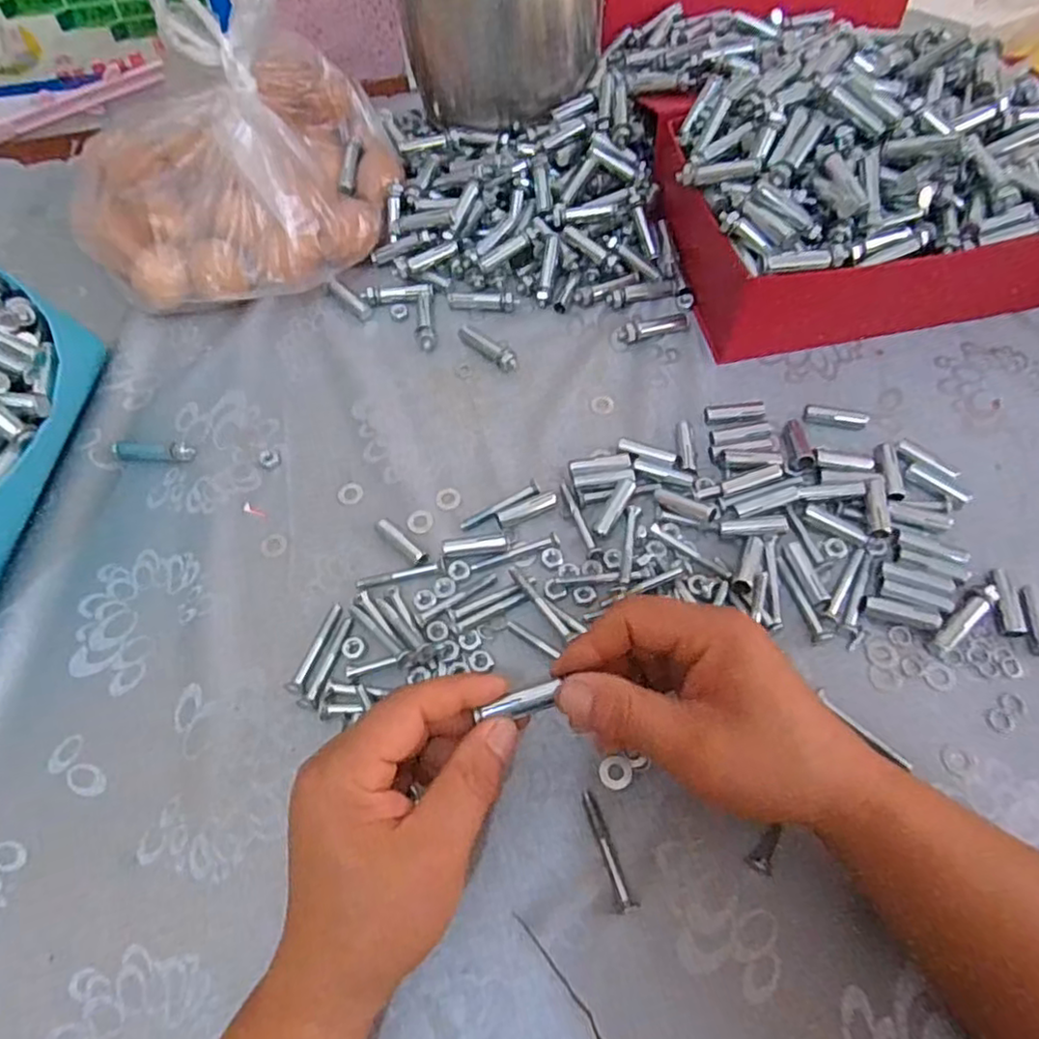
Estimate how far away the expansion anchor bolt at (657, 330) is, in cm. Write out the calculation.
Edge pixels: (617, 336), (688, 319)
Real size ≈ 5.4 cm
Size in pixels = √((688 - 617)² + (336 - 319)²) = 73 px
Focal length ≈ 660 px
Depth = focal length × real size / size in pixels = 660 × 5.4 / 73 = 48.8 cm
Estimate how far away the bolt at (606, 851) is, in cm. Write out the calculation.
Edge pixels: (583, 792), (629, 910)
Real size ≈ 6.2 cm
Size in pixels = √((629 - 583)² + (910 - 792)²) = 127 px
Depth = focal length × real size / size in pixels = 660 × 6.2 / 127 = 32.2 cm
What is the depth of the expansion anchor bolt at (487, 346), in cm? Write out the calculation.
Edge pixels: (458, 329), (516, 367)
Real size ≈ 5.1 cm
Size in pixels = √((516 - 458)² + (367 - 329)²) = 69 px
Depth = focal length × real size / size in pixels = 660 × 5.1 / 69 = 48.8 cm
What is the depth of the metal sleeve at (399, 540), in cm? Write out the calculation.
Edge pixels: (377, 521), (425, 564)
Real size ≈ 4.0 cm
Size in pixels = √((425 - 377)² + (564 - 521)²) = 64 px
Depth = focal length × real size / size in pixels = 660 × 4.0 / 64 = 41.2 cm
